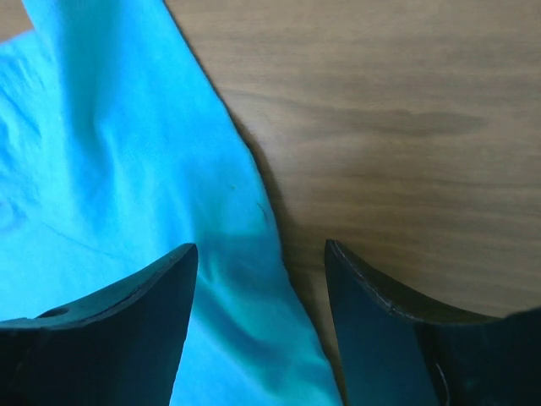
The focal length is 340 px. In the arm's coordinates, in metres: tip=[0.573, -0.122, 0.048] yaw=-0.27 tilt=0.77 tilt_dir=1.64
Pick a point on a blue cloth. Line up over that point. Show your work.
Blue cloth: at (127, 164)
Spot straight below the gripper: (266, 243)
Gap right in the image ≈ -0.073 m
Gap up in the image ≈ 0.037 m
Image right, in the arm's axes = (cos(yaw), sin(yaw)) = (cos(-0.27), sin(-0.27)) = (0.964, -0.267)
Image up, in the arm's axes = (-sin(yaw), cos(yaw)) = (0.267, 0.964)
Move = gap right * image right + gap up * image up = -0.073 * (0.964, -0.267) + 0.037 * (0.267, 0.964) = (-0.060, 0.055) m
Goal = tip + move = (0.573, -0.122) + (-0.060, 0.055) = (0.513, -0.067) m
Distance to move = sqrt((-0.060)^2 + 0.055^2) = 0.081 m
Lined up to begin with (within 0.02 m)? 0.081 >= 0.02, so no
